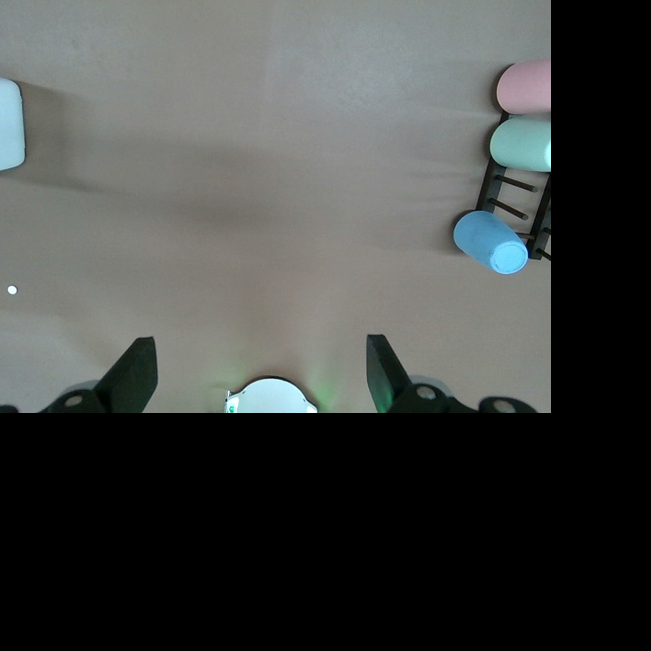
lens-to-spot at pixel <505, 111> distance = 21.7 inches.
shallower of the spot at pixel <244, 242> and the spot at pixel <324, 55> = The spot at pixel <324, 55>.
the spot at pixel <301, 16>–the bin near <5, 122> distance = 18.8 inches.
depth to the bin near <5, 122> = 21.7 inches.
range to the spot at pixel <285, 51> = 21.7 inches.
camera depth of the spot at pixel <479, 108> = 21.8 inches.
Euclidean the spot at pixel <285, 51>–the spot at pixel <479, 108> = 12.6 inches.
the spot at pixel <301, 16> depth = 21.1 inches.
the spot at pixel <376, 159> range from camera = 23.2 inches.
